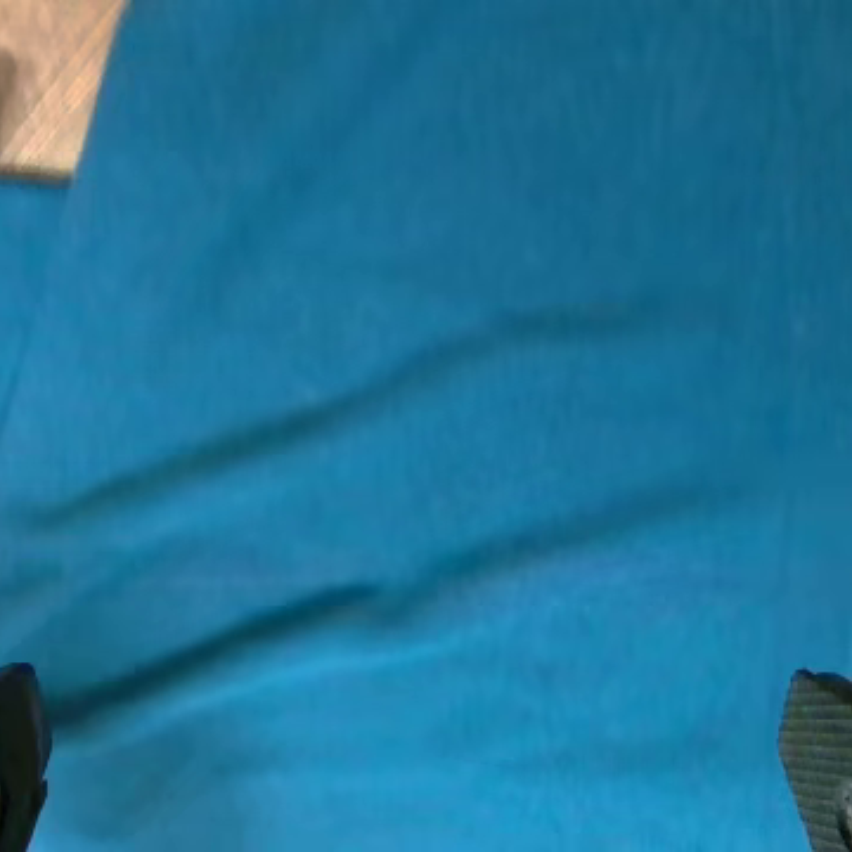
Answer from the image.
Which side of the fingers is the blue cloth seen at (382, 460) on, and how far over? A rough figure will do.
2 centimeters left
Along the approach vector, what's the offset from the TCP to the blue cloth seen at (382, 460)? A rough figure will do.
19 centimeters
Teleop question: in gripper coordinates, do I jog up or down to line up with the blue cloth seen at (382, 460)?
down
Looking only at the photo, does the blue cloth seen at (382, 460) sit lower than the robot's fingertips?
no
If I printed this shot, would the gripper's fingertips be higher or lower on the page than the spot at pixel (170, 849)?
higher
